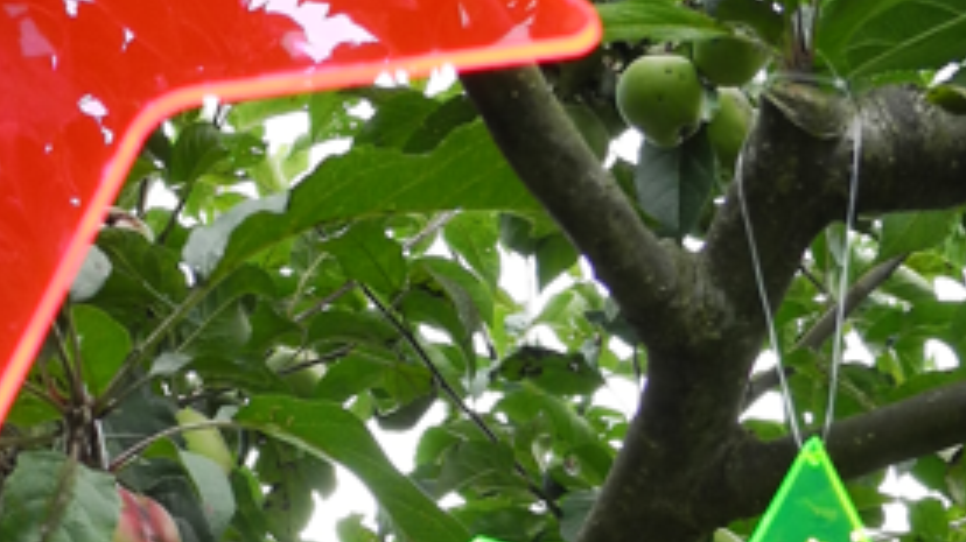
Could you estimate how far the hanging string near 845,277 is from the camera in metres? 0.776 meters
